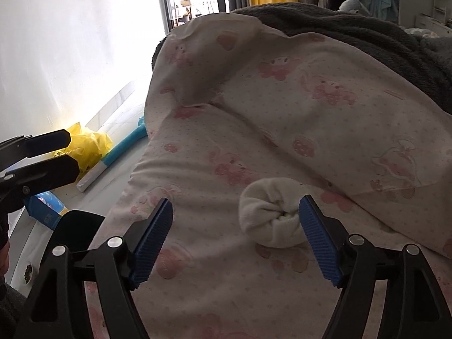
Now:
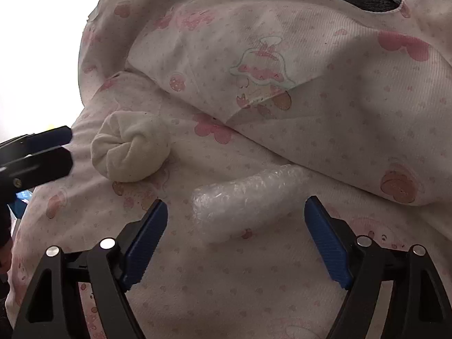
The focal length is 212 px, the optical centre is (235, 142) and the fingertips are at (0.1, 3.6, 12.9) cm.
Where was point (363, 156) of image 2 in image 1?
[440, 230]
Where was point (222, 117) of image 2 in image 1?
[349, 190]
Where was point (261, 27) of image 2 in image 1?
[398, 128]
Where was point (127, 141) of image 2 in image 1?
[294, 213]
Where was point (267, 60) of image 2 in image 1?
[405, 161]
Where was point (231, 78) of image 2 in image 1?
[370, 164]
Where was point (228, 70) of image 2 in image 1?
[370, 158]
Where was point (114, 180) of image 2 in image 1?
[263, 244]
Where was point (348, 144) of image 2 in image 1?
[435, 223]
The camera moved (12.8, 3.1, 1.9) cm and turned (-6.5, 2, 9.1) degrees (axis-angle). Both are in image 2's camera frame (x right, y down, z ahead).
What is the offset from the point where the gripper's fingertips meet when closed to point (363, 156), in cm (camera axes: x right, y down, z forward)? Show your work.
Match in image 1: (440, 230)
Lens distortion: too large to triangulate
Estimated depth: about 11.3 cm
Right of the camera: about 7.9 cm
Down from the camera: about 0.9 cm
Offset = (right, down, depth) - fingertips = (7.9, 0.9, 11.3) - (0.1, 3.6, 12.9) = (7.8, -2.7, -1.6) cm
Is that point where the fingertips would close? no
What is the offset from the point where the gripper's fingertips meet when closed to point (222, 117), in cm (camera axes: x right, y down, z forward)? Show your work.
Match in image 1: (349, 190)
Lens distortion: too large to triangulate
Estimated depth: about 18.1 cm
Right of the camera = (x - centre x) * depth / focal length = (222 - 235) * 18.1 / 212 = -1.1 cm
Down from the camera = (y - centre y) * depth / focal length = (117 - 142) * 18.1 / 212 = -2.1 cm
Offset = (right, down, depth) - fingertips = (-1.1, -2.1, 18.1) - (0.1, 3.6, 12.9) = (-1.2, -5.7, 5.2) cm
Is that point where the fingertips would close? no
